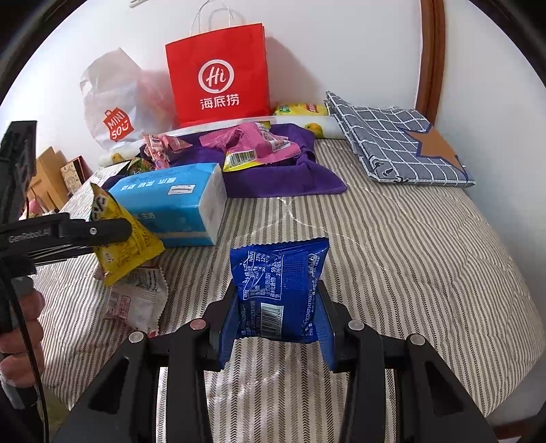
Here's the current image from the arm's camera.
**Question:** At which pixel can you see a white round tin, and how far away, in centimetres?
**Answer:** I don't see the white round tin anywhere in the frame.

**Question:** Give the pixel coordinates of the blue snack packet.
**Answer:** (276, 283)

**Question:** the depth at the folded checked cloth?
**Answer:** 33.2 cm, roughly.

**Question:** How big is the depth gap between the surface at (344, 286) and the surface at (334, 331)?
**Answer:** Approximately 9.3 cm.

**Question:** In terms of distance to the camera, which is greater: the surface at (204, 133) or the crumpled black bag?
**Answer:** I'd need a view that shows the crumpled black bag, and this one doesn't.

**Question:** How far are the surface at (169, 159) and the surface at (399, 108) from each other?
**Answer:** That's roughly 56.0 cm.

